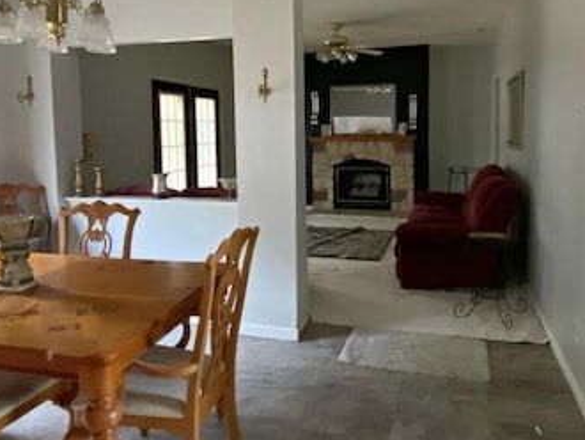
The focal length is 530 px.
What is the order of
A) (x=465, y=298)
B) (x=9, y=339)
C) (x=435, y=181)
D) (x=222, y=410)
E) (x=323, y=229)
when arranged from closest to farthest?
(x=9, y=339) → (x=222, y=410) → (x=465, y=298) → (x=323, y=229) → (x=435, y=181)

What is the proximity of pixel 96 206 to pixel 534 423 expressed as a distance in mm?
2508

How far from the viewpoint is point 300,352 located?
3410 mm

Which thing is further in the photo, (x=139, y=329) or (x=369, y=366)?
(x=369, y=366)

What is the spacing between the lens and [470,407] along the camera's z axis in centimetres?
273

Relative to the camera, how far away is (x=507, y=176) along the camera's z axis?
191 inches

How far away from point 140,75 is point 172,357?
15.2ft

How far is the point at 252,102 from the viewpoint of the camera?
338 centimetres

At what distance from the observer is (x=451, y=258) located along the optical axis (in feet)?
14.4

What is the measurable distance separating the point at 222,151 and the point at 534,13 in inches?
222

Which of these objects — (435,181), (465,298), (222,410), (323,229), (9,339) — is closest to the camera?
(9,339)

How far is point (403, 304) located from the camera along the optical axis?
4.20 m

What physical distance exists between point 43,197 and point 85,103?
1468 mm

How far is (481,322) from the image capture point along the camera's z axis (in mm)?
3821

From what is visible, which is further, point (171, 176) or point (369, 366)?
point (171, 176)

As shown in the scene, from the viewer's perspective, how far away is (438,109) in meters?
8.20

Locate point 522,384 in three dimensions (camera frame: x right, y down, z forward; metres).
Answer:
(1.25, 0.87, 2.94)

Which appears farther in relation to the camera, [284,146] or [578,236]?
[284,146]

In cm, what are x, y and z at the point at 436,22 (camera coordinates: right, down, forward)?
(171, -235, 595)

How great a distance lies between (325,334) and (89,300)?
1.89 metres

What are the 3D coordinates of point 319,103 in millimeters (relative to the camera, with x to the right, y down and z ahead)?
(456, -1915, 8371)

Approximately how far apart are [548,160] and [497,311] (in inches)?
49.6

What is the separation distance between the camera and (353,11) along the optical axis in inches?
211
